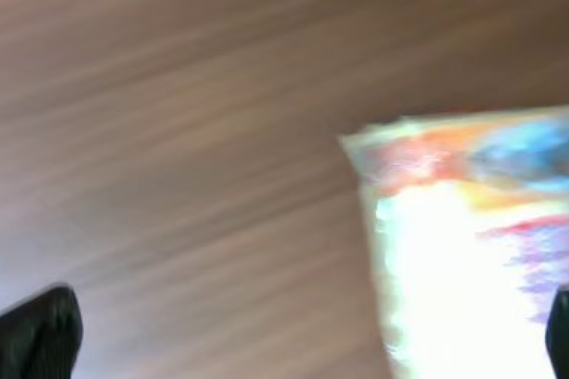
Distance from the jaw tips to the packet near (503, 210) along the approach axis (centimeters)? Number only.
17.2

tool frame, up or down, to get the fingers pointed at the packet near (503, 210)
down

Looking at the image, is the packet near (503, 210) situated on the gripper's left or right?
right

